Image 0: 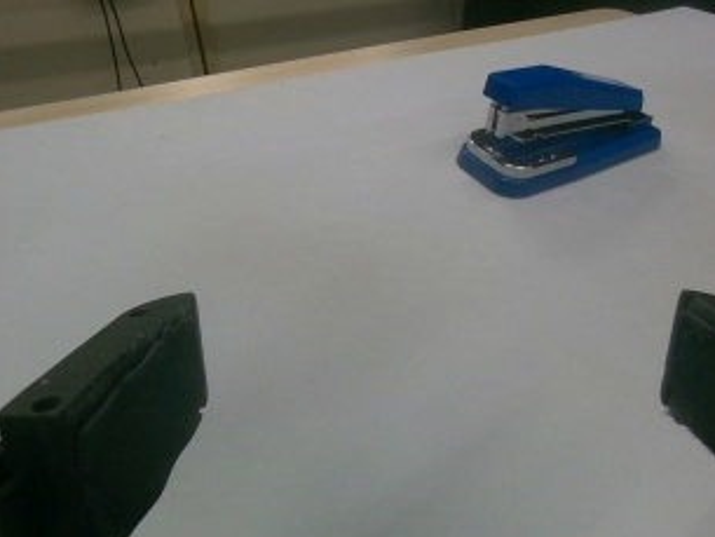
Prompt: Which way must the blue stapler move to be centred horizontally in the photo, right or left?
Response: left

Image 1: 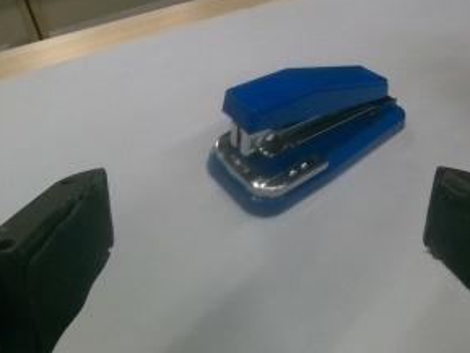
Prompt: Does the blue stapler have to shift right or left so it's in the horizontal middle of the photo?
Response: left

